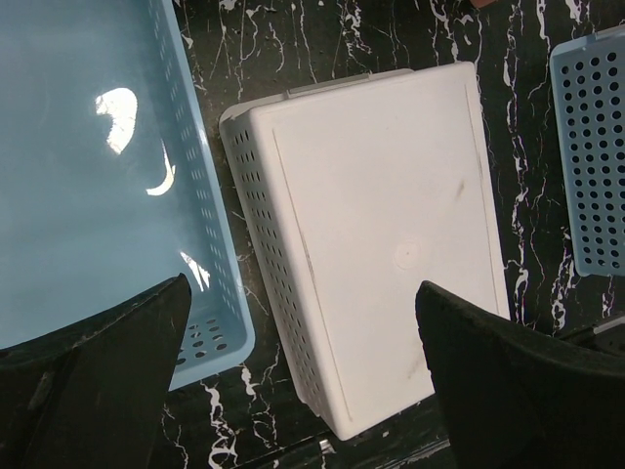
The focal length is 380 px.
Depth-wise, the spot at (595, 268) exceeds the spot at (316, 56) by 138 mm.
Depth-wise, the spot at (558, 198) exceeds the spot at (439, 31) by 90 mm.
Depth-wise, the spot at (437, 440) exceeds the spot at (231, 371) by 105 mm.
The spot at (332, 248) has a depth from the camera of 278 mm.
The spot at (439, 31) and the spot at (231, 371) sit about 390 mm from each other.
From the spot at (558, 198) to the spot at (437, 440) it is 332 mm.
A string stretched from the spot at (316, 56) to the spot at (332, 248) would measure 182 mm.
